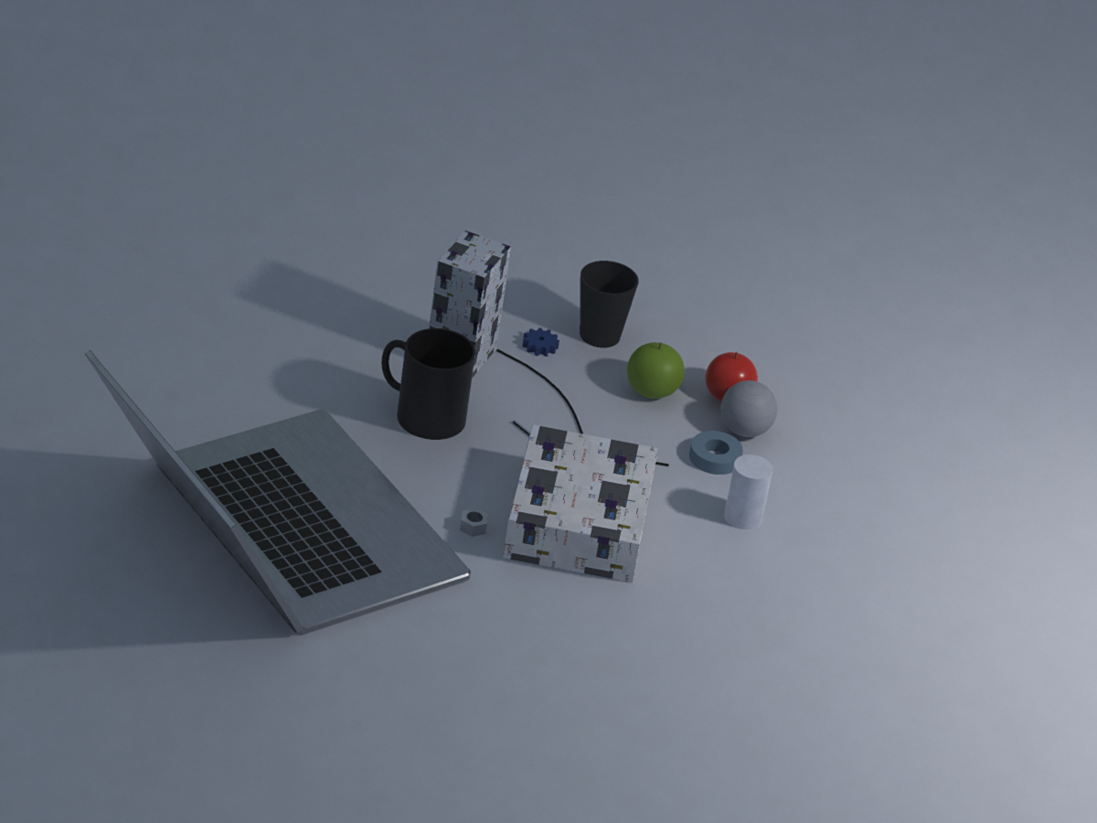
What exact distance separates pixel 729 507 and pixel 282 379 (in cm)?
60.7

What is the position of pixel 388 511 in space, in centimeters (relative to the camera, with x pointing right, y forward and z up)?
(-19.7, 399.1, -12.3)

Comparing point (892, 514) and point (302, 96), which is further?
point (302, 96)

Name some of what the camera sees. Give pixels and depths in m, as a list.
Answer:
- nut [473, 522]: 3.987 m
- mug [432, 382]: 4.083 m

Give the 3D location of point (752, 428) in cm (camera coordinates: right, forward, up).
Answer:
(26.3, 418.5, -2.2)

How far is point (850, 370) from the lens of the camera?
14.341 feet

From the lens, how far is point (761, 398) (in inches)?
164.57

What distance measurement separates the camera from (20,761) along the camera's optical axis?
11.760 feet

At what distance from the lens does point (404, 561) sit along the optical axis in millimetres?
3920

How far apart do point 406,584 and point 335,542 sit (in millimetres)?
109

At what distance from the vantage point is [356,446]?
13.407 feet

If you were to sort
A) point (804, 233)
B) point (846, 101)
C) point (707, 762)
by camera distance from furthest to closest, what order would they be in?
point (846, 101)
point (804, 233)
point (707, 762)

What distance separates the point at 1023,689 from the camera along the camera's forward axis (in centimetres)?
389.3

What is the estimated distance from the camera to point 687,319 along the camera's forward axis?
4419mm

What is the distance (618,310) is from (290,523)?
600 mm

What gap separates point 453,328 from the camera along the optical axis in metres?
4.212

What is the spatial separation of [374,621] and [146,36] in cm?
133.1

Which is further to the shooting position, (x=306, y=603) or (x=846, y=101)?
(x=846, y=101)
